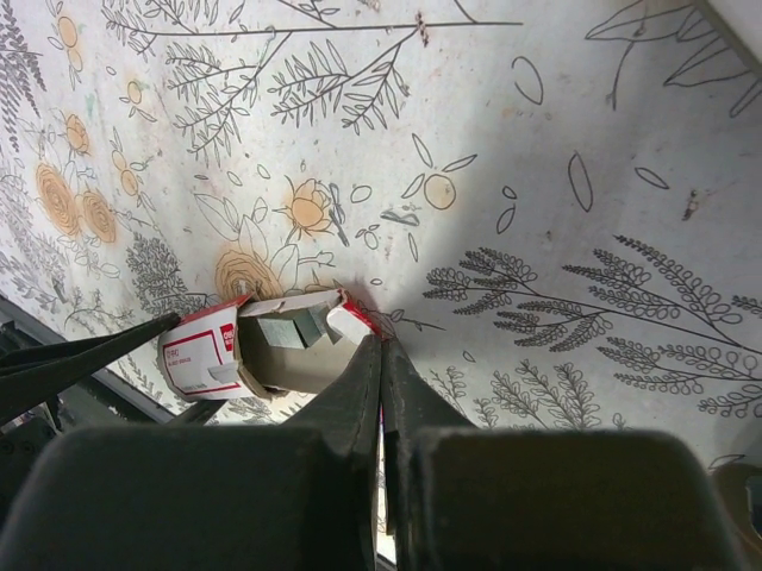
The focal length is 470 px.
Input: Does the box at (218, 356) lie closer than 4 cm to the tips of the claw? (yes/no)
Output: No.
